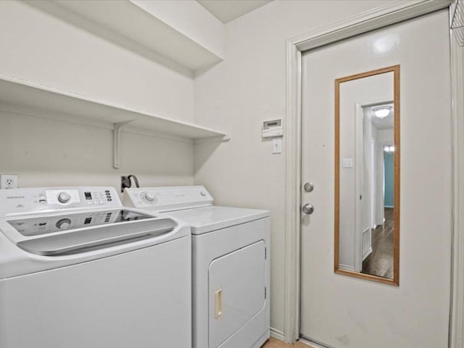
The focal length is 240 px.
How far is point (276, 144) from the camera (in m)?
1.81
